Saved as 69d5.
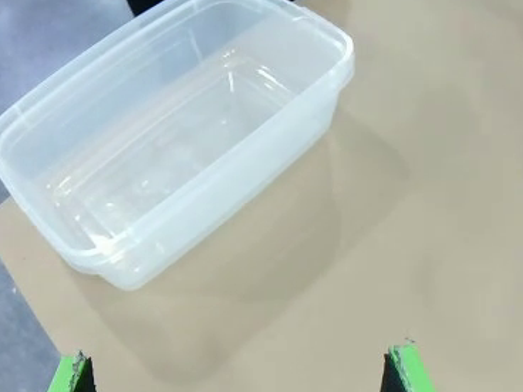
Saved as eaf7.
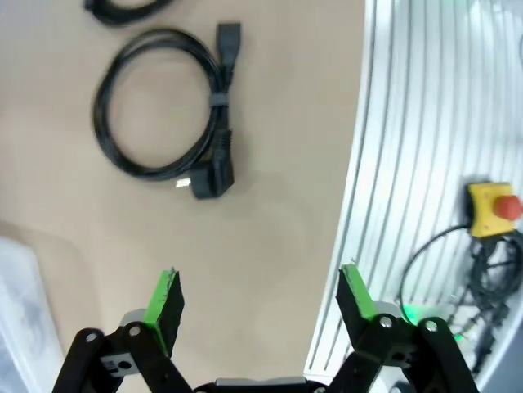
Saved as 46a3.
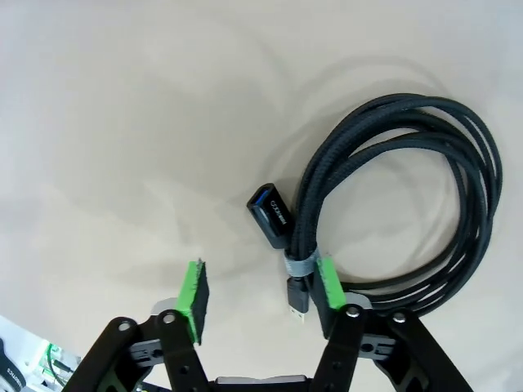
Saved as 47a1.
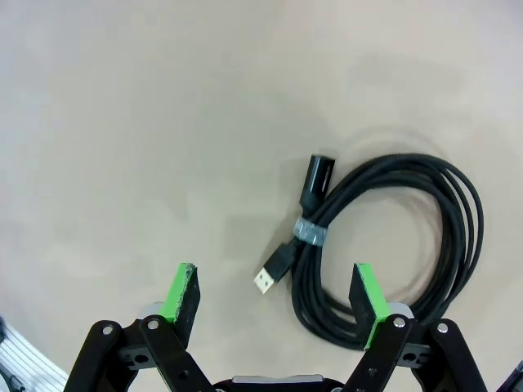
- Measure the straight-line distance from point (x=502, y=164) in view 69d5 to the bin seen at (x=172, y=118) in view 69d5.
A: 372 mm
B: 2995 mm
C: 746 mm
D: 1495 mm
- A
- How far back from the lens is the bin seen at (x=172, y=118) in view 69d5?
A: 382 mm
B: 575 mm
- B
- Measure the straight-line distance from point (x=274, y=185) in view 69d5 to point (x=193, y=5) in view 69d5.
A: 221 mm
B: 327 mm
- A
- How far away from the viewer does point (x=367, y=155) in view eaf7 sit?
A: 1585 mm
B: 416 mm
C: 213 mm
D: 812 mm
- B
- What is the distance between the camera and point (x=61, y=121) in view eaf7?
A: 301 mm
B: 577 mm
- A
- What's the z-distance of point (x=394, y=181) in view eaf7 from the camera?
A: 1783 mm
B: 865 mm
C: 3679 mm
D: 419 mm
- D
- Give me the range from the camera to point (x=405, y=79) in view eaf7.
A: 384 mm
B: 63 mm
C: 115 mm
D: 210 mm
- A
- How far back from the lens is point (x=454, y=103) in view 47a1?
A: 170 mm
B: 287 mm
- A
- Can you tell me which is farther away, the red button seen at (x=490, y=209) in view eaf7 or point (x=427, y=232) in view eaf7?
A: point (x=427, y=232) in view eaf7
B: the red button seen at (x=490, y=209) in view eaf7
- A
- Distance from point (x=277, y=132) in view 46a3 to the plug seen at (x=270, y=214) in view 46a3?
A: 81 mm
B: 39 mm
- B
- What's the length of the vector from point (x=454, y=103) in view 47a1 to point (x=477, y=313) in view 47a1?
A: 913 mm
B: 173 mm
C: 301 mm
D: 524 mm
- B
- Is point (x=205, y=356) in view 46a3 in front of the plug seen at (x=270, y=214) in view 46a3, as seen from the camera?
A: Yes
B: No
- B
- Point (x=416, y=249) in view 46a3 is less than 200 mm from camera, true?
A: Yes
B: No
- A
